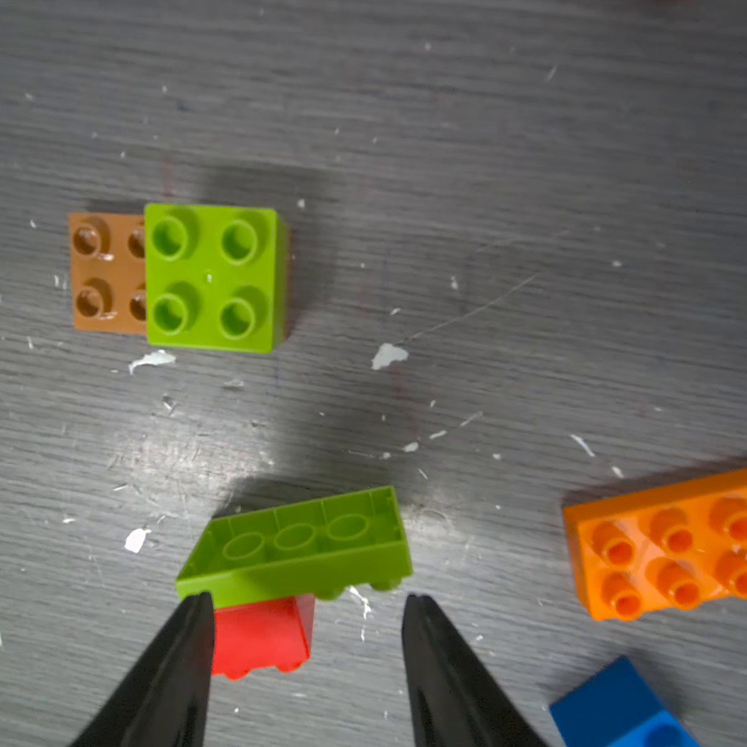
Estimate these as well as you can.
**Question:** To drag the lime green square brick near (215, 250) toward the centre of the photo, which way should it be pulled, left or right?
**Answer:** Right.

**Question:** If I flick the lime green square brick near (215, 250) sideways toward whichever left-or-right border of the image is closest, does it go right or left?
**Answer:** Left.

